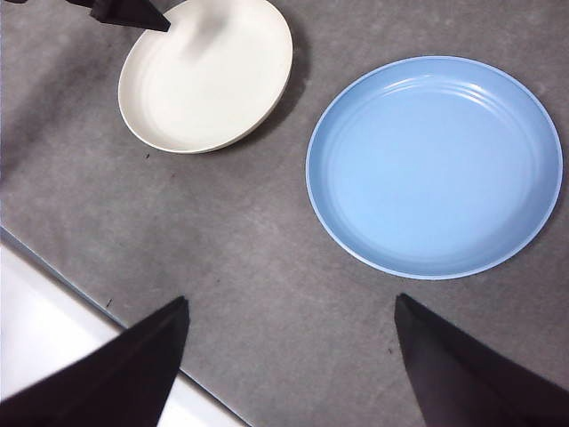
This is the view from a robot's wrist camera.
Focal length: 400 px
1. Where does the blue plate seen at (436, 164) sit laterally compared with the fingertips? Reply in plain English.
The side offset from the fingertips to the blue plate seen at (436, 164) works out to 12.5 cm to the right.
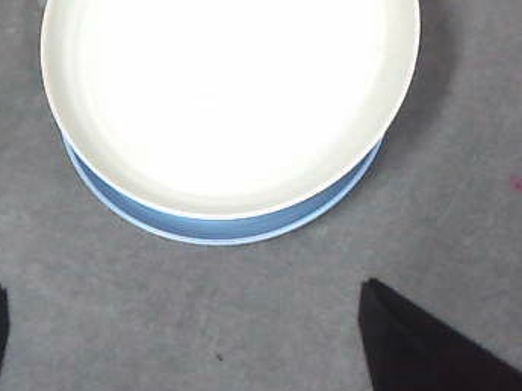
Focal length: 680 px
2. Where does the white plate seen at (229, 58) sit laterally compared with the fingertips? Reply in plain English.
The side offset from the fingertips to the white plate seen at (229, 58) works out to 2.6 cm to the right.
